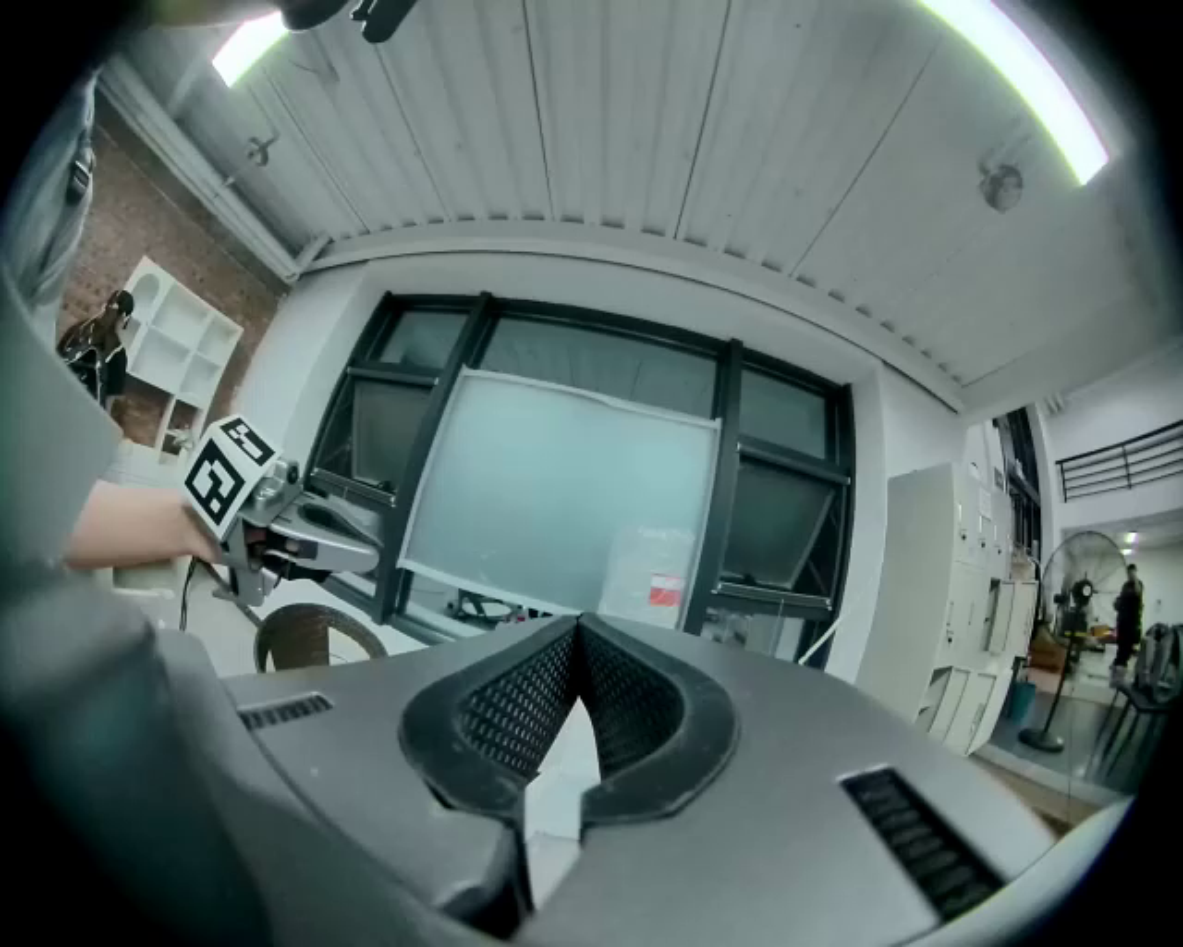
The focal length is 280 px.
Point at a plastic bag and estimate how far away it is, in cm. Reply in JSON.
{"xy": [647, 576], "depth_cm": 84.0}
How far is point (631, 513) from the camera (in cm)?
146.5
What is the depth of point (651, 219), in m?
1.181
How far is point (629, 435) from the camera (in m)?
1.532
